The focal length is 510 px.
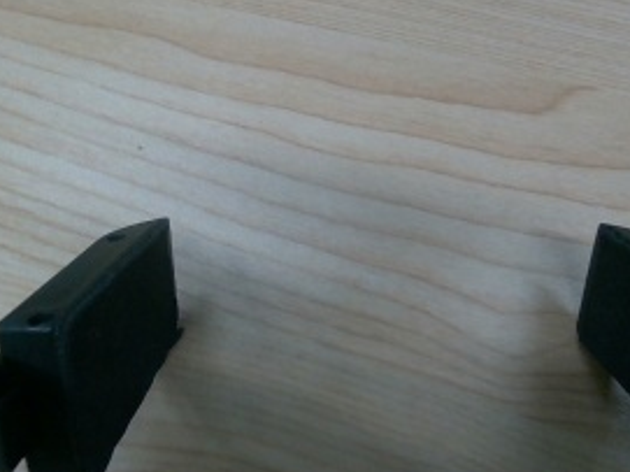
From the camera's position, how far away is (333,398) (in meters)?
0.094

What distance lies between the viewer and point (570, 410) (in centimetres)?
9.2

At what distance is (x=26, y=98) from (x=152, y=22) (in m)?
0.039

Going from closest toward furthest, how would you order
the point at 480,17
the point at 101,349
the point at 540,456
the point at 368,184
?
the point at 101,349 → the point at 540,456 → the point at 368,184 → the point at 480,17

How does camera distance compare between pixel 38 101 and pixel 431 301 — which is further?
pixel 38 101

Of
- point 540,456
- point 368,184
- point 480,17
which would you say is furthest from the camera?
point 480,17

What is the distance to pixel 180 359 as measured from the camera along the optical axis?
0.324ft

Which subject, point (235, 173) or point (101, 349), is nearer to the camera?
point (101, 349)

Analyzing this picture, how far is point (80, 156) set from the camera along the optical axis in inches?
4.75

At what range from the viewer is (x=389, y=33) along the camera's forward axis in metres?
0.137

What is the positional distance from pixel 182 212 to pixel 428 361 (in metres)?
0.061

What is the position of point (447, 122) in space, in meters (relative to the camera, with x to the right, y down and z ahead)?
(0.033, -0.028, 0.123)

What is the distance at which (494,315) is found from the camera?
10.1 cm

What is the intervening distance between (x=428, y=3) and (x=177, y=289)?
105 millimetres

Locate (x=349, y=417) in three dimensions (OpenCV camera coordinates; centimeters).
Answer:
(0.6, 3.3, 9.3)

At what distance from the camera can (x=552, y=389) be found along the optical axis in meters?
0.094

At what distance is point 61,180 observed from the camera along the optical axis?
118mm

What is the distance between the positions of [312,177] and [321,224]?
0.012 m

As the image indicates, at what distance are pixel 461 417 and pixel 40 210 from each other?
9.9 centimetres

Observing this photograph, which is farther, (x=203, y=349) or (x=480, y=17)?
(x=480, y=17)

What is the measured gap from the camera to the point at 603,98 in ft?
0.410

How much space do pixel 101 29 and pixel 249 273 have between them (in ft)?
0.285

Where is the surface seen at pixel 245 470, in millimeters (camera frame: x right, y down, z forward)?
(-12, 41, 89)
